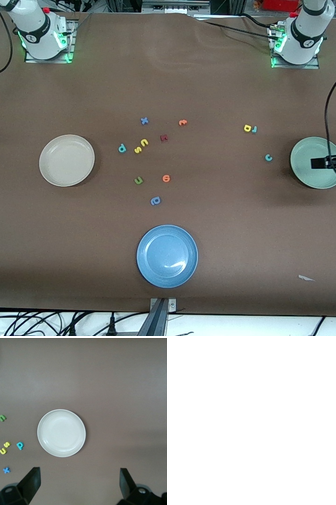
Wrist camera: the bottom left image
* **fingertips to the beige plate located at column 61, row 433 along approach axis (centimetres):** 40.0
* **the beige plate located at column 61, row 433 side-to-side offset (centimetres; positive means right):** -10.5
